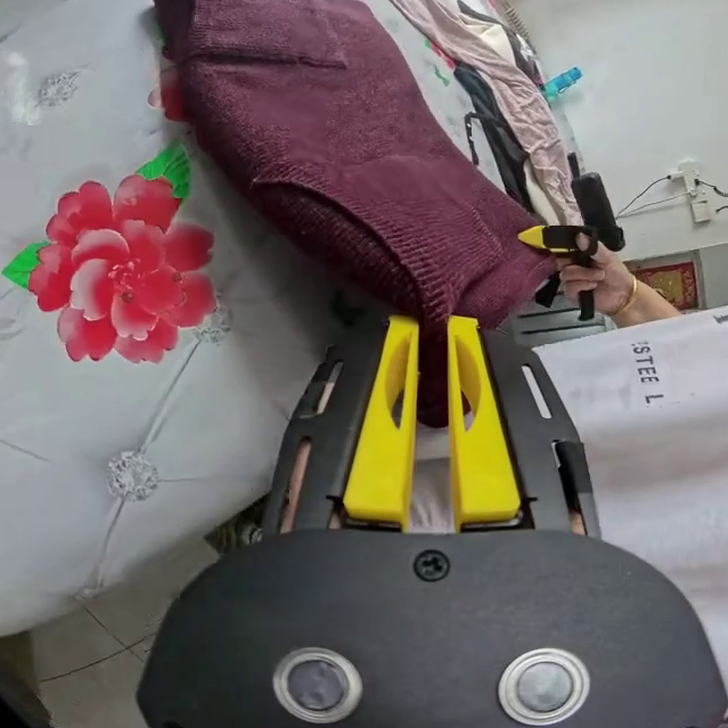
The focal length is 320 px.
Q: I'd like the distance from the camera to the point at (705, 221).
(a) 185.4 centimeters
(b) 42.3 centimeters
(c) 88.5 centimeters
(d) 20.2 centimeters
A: (c) 88.5 centimeters
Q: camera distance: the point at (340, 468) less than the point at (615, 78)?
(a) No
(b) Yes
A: (b) Yes
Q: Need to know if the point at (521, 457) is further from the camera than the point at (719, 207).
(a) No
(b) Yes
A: (a) No
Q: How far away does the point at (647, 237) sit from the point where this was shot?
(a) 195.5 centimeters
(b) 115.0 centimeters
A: (b) 115.0 centimeters
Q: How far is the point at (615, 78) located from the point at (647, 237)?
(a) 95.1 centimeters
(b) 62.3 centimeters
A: (a) 95.1 centimeters
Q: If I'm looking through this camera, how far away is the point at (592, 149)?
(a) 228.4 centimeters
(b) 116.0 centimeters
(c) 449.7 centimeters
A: (b) 116.0 centimeters
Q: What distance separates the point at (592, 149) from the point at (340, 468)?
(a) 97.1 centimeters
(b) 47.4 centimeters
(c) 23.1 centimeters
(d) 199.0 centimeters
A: (d) 199.0 centimeters
